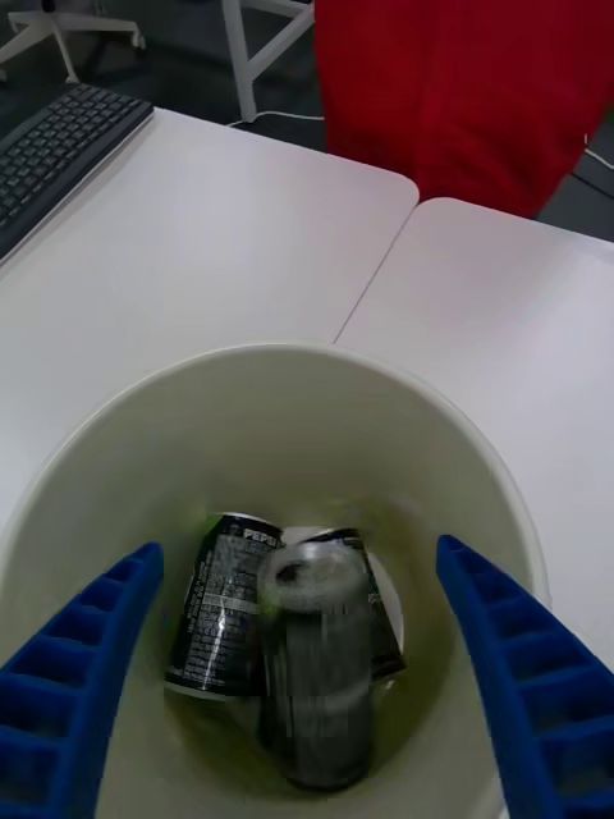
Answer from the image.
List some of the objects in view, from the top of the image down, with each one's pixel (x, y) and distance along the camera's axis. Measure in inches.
1. white office chair: [31, 27]; 99.9 in
2. red cloth: [490, 103]; 21.7 in
3. black keyboard: [50, 152]; 26.4 in
4. white bucket: [283, 434]; 11.2 in
5. black soda can: [215, 653]; 11.1 in
6. black soda can: [386, 653]; 12.2 in

